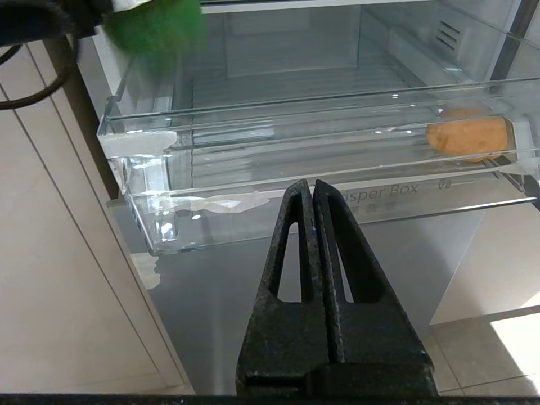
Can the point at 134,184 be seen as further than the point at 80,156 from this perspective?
No

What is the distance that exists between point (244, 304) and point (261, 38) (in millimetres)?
479

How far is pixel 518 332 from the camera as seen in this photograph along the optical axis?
107.9 centimetres

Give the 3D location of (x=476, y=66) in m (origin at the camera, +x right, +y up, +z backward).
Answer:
(0.280, 0.184, -0.478)

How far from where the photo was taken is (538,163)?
0.372m

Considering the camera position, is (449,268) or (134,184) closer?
(134,184)

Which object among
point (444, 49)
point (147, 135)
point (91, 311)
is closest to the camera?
point (147, 135)

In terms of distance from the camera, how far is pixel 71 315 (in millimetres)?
801

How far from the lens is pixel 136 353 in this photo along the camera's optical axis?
94.2 cm

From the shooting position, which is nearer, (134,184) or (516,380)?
(134,184)

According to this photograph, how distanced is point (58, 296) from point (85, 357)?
245 millimetres

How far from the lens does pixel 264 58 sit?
61.3 cm

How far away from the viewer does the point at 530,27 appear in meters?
0.381

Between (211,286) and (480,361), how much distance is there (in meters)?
0.873

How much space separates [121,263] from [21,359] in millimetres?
397

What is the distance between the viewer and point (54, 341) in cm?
84.2

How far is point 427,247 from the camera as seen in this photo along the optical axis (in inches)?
26.57

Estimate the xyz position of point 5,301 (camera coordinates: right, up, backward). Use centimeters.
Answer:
(-53.1, -19.9, -73.6)

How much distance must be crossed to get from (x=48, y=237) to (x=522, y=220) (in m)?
0.974

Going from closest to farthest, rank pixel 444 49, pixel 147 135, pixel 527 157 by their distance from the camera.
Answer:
pixel 147 135 < pixel 527 157 < pixel 444 49

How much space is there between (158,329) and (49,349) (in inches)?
9.88

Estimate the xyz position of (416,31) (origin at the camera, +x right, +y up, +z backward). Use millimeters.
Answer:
(253, 295, -614)

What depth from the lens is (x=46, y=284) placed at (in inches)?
28.64
